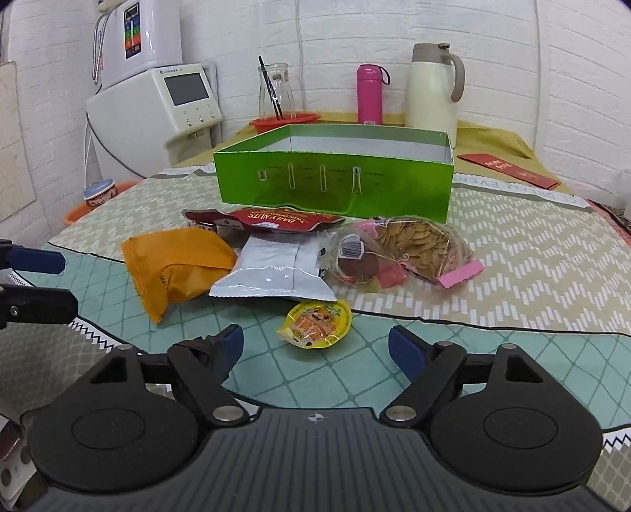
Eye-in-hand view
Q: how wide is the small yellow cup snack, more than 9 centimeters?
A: Nope.
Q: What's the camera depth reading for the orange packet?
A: 18.1 centimeters.
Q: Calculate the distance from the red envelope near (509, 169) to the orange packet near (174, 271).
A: 58.5 centimeters.
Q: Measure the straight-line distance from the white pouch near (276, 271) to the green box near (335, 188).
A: 14.4 centimeters.
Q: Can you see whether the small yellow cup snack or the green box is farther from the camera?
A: The green box.
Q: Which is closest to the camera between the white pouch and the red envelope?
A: The white pouch.
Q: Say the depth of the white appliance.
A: 65.3 centimeters.
